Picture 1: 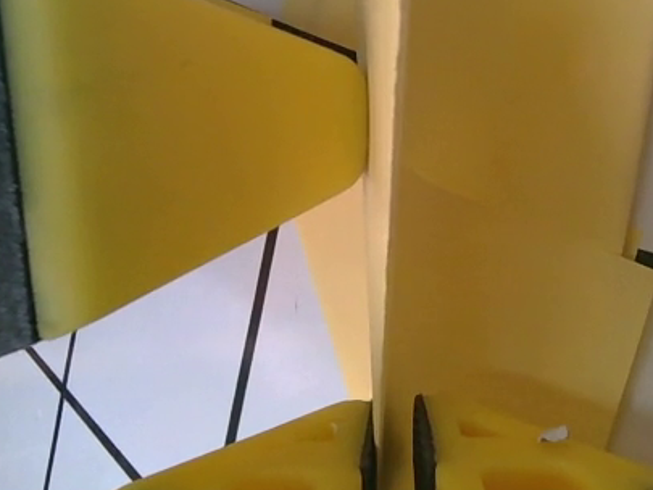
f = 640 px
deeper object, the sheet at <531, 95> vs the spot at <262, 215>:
The sheet at <531, 95>
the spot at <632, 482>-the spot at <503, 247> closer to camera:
The spot at <632, 482>
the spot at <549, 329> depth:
92 millimeters
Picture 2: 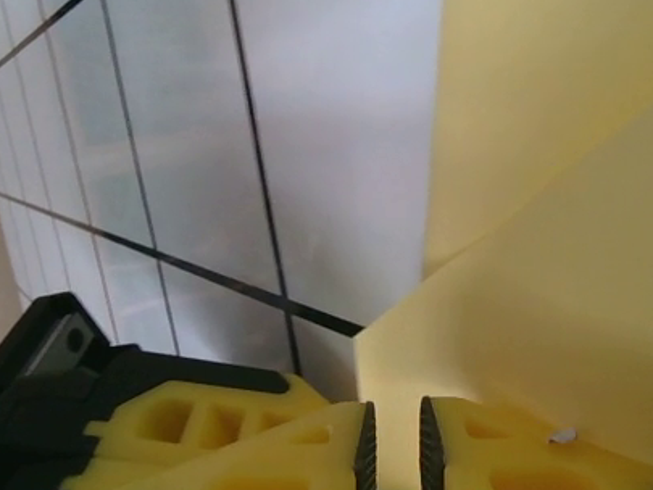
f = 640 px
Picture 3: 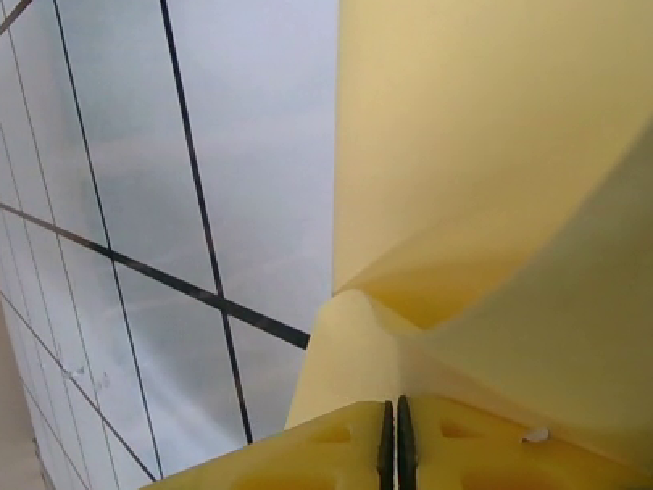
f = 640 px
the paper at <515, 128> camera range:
66 millimeters
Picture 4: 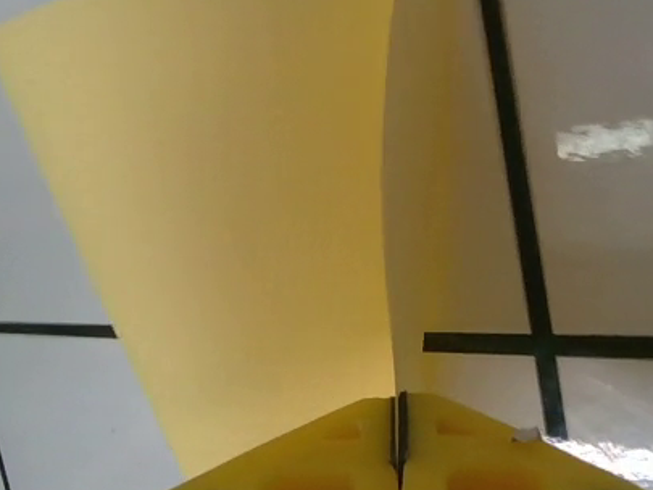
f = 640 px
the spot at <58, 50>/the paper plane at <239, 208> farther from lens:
The spot at <58, 50>
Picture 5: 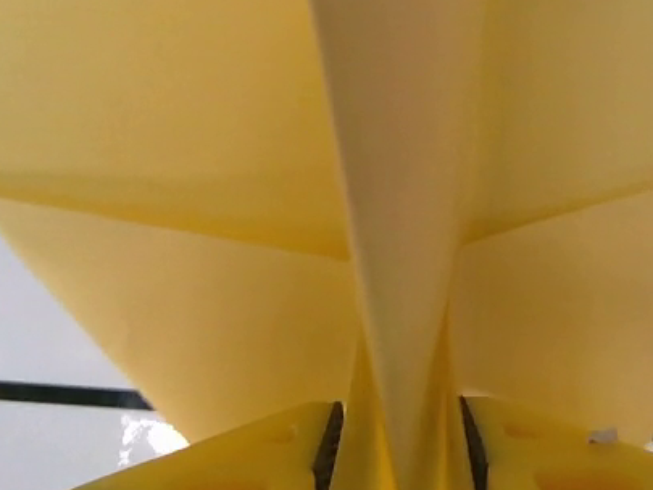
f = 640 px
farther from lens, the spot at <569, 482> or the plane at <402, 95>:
The plane at <402, 95>
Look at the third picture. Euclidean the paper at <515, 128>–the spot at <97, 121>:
179 millimeters
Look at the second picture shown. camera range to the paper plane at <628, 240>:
70 millimeters
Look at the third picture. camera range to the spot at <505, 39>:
64 millimeters
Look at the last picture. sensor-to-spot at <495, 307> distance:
100 millimeters
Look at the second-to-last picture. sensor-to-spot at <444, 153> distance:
109 millimeters
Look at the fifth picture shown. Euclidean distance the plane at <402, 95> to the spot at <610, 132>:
31 millimeters
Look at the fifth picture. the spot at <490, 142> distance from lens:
92 millimeters
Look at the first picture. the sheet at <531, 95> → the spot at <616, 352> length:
39 millimeters
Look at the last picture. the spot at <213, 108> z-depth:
98 millimeters
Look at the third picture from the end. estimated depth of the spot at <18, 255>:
477 millimeters
